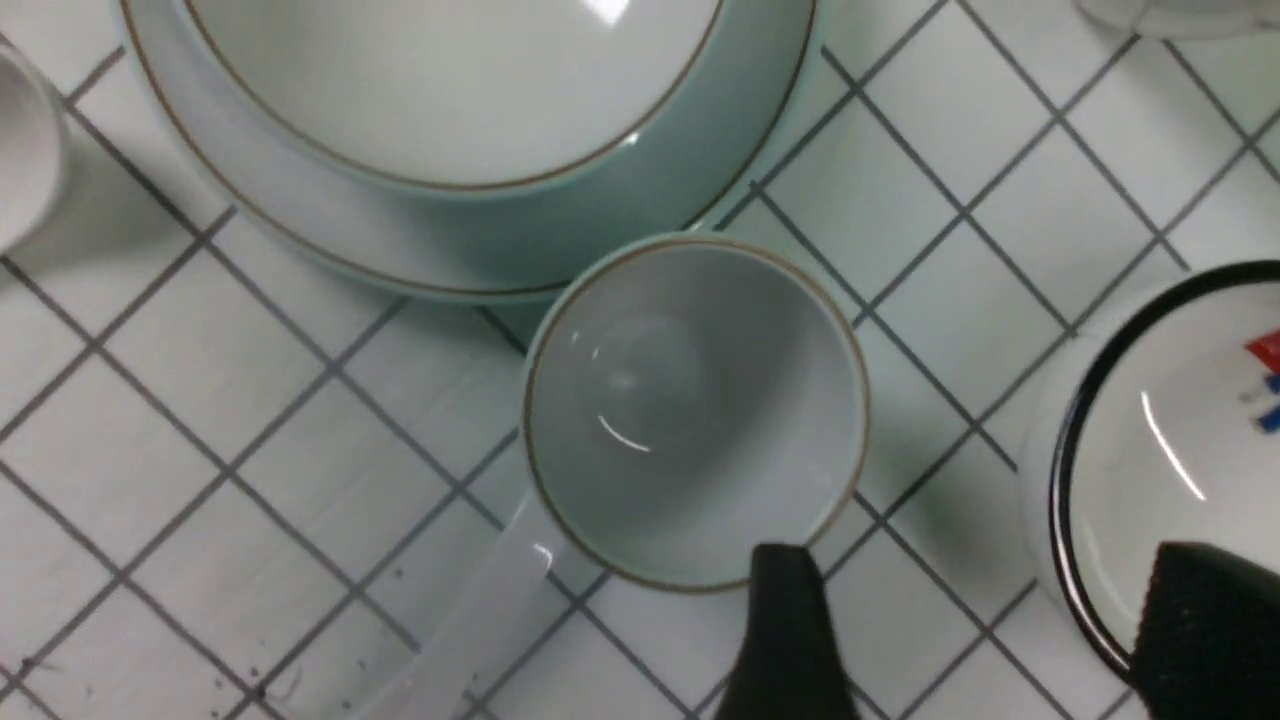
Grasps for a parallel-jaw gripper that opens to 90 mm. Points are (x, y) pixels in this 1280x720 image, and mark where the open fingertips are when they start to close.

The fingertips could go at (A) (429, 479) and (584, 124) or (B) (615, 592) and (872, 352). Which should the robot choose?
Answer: B

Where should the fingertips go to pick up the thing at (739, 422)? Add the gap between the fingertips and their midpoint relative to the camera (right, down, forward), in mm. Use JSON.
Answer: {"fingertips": [[586, 565], [772, 239]], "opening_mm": 90, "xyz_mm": [5, 6, 217]}

